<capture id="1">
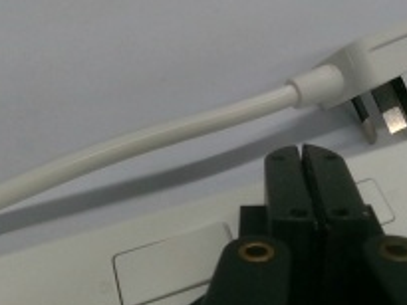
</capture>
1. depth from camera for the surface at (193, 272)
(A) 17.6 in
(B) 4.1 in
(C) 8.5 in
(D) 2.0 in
B
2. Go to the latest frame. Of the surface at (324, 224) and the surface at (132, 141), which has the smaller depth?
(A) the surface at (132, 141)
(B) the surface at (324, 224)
B
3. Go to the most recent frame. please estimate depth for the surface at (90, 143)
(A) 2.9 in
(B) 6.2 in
B
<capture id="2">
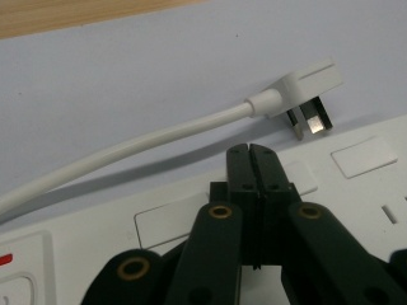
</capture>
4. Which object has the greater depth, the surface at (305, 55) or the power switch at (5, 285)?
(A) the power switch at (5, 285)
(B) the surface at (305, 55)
B
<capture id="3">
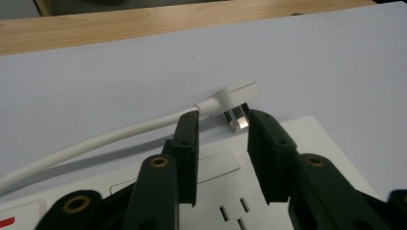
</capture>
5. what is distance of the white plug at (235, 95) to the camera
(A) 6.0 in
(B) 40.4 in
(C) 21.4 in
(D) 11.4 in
A
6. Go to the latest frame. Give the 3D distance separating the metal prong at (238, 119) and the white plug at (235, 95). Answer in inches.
0.8 in
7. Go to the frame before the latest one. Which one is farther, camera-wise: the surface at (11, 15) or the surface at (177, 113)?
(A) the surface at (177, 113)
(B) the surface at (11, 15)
B
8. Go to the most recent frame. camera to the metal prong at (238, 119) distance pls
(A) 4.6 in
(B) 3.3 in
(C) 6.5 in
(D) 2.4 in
C
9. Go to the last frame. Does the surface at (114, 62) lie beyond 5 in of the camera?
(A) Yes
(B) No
A
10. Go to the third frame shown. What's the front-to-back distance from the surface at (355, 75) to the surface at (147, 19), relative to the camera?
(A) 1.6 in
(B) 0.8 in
A
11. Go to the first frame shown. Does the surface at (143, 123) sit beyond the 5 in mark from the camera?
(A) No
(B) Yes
B
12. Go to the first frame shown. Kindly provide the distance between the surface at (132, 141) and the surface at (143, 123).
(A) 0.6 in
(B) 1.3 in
B
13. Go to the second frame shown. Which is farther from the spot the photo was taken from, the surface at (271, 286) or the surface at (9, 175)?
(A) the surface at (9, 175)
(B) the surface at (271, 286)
A
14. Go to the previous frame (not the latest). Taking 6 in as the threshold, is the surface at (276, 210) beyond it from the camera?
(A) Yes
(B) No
B
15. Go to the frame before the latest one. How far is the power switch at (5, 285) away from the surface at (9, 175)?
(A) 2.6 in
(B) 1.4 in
A
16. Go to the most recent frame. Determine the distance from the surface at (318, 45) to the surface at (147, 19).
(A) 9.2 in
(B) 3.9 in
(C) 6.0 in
A
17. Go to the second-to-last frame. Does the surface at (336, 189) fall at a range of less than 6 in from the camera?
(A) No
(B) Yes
B
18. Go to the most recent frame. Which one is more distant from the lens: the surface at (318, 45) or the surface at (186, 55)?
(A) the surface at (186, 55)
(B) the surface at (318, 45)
B
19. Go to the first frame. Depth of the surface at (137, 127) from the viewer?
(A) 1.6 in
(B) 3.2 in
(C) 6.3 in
C
